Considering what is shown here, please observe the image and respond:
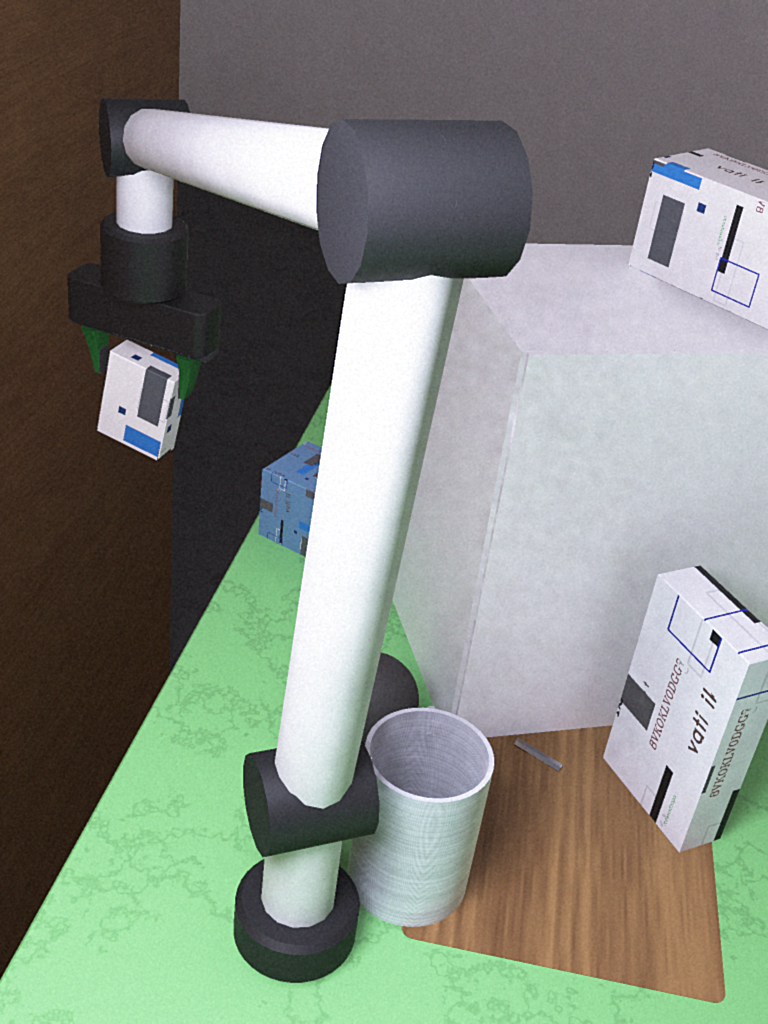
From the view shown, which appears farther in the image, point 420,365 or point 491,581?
point 491,581

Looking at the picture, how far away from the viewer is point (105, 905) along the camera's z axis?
750 millimetres

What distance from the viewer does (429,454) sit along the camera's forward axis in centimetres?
91.9

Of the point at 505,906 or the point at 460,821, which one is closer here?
the point at 460,821

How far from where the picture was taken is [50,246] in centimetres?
127.4

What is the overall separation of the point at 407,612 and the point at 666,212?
381mm

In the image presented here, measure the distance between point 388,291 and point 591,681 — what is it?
529 mm

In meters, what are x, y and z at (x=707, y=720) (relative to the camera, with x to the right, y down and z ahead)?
(0.214, 0.138, 0.787)

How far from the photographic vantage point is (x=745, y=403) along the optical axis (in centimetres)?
78.8

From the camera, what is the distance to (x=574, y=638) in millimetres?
875

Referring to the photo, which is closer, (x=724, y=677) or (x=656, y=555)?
(x=724, y=677)

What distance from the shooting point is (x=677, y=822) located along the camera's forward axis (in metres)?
0.834

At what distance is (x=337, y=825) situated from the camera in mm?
659

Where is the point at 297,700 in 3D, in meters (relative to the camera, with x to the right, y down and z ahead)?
(-0.044, 0.096, 0.605)

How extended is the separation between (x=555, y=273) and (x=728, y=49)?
8.238 feet

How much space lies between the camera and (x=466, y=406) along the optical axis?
83.1 centimetres

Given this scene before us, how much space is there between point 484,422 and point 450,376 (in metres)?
0.078
